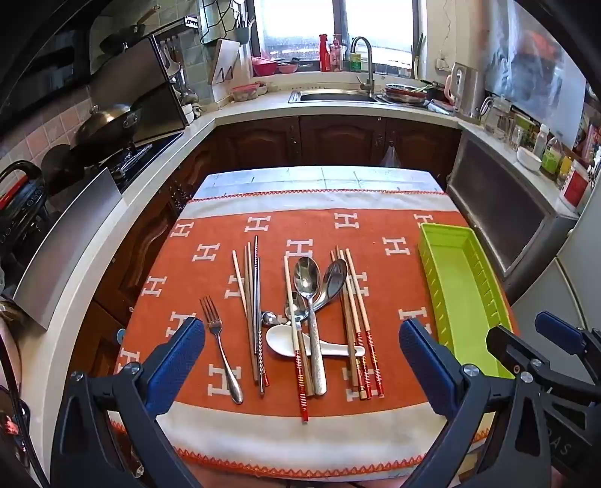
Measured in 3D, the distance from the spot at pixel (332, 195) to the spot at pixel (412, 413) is 44.4 cm.
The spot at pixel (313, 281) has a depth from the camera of 33.5 cm.
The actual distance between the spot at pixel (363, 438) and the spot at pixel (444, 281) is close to 27.1 cm.
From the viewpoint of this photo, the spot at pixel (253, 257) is 39.0 cm away.
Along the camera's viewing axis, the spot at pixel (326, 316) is 31.1 cm out.
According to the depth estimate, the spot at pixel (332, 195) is 50.0 cm from the camera.
